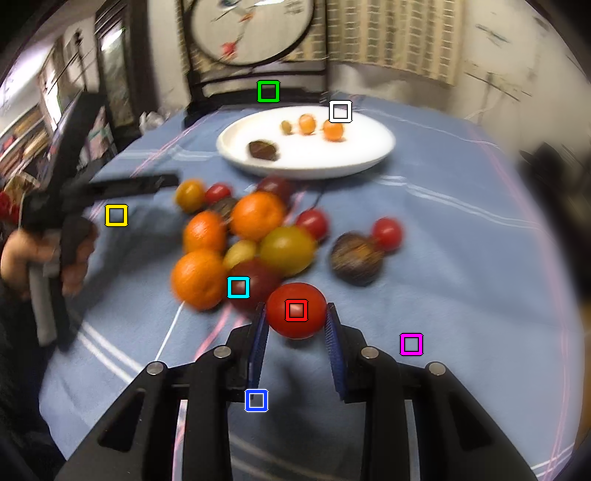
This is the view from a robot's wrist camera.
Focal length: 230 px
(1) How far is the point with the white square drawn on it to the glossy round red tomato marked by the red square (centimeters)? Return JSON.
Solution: {"answer_cm": 39.2}
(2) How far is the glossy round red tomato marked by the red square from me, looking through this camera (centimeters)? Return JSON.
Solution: {"answer_cm": 10.6}
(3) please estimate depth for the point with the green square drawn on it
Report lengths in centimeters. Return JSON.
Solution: {"answer_cm": 42.3}
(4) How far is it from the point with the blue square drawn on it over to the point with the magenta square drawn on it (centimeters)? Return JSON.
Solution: {"answer_cm": 11.3}
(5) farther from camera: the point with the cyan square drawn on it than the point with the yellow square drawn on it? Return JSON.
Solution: {"answer": false}
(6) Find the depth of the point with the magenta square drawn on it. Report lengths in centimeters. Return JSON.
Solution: {"answer_cm": 13.9}
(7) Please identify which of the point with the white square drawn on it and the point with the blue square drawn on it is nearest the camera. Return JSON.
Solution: {"answer": "point with the blue square drawn on it"}
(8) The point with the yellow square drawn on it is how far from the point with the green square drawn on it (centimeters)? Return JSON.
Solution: {"answer_cm": 41.0}
